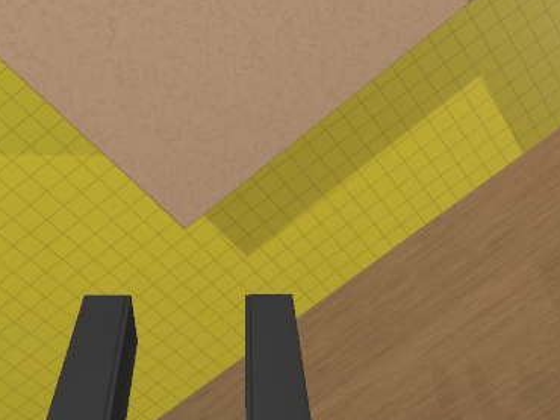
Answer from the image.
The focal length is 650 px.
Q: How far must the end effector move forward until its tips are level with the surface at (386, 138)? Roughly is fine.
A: 0.25 metres.
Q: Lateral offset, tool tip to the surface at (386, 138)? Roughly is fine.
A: Right by 0.11 metres.
